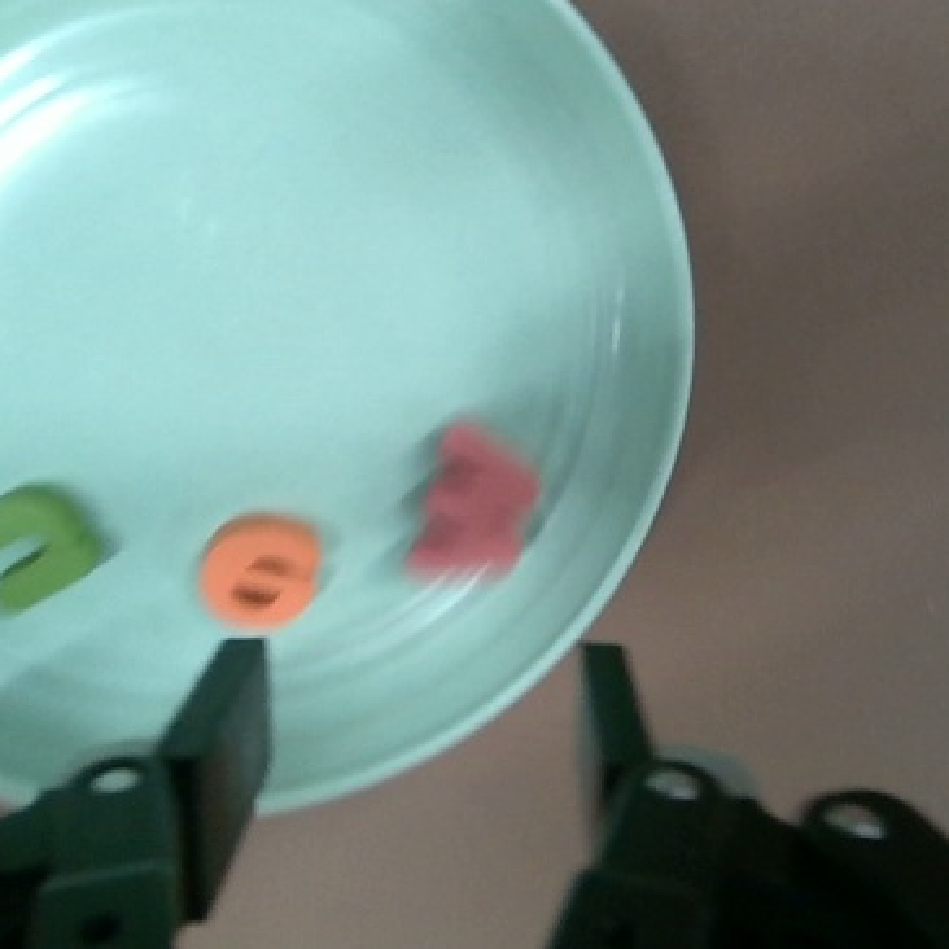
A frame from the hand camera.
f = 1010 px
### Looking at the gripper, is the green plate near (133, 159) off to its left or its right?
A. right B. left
B

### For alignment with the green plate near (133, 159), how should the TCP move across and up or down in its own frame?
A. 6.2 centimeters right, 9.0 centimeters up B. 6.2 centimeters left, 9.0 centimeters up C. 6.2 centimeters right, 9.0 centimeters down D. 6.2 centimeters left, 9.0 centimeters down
B

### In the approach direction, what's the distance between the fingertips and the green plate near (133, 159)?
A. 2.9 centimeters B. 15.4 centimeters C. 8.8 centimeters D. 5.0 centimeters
D

